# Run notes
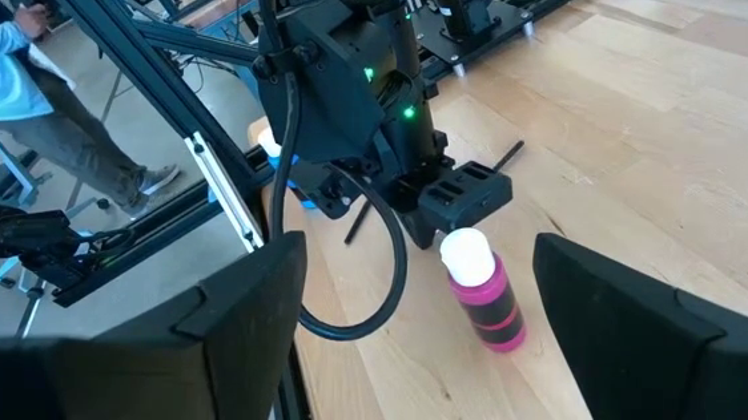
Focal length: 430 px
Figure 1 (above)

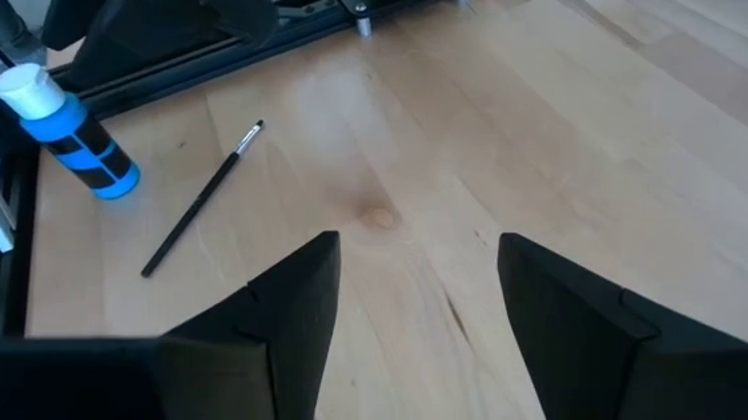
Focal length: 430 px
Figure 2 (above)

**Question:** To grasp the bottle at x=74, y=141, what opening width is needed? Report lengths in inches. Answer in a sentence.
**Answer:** The bottle at x=74, y=141 has a width of 1.3 inches.

